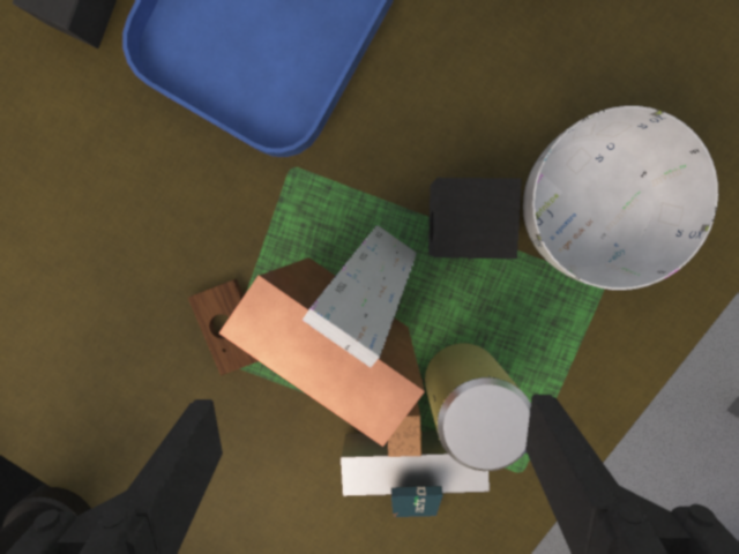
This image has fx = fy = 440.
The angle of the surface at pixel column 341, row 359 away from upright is 90 deg.
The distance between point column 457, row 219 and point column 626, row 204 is 17.5cm.
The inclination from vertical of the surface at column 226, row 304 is 90 deg.
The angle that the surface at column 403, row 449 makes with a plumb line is 89 deg.
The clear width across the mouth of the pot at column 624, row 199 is 14.3cm.
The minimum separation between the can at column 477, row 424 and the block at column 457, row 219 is 8.7cm.
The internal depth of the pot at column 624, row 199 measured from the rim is 6.1cm.
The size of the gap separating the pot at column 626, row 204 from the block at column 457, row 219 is 0.8cm.
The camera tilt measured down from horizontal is 84 deg.
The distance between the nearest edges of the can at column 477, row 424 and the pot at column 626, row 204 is 9.6cm.
